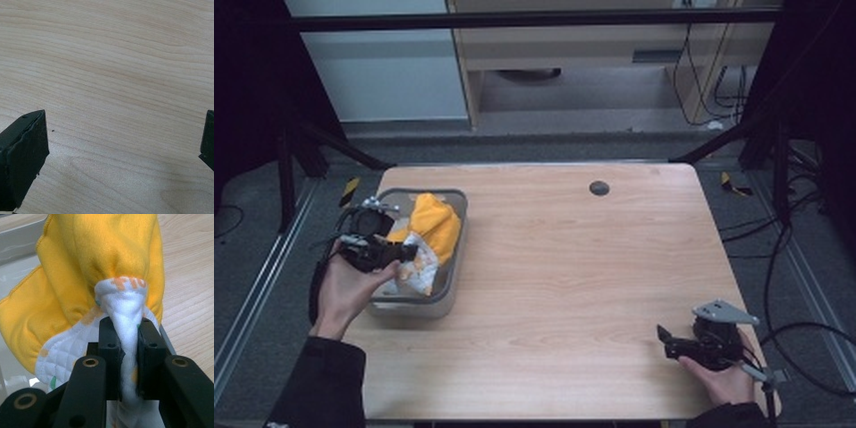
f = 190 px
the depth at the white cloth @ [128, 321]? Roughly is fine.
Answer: 91mm
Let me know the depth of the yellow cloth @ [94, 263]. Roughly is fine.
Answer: 92mm
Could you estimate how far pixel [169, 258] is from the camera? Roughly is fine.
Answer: 312mm
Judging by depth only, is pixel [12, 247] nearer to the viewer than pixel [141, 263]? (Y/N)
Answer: N
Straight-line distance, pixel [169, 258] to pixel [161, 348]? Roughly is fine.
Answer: 273mm
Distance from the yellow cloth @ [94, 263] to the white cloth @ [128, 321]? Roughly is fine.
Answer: 32mm
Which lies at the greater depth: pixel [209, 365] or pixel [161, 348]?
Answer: pixel [209, 365]
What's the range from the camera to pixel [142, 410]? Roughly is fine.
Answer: 88mm
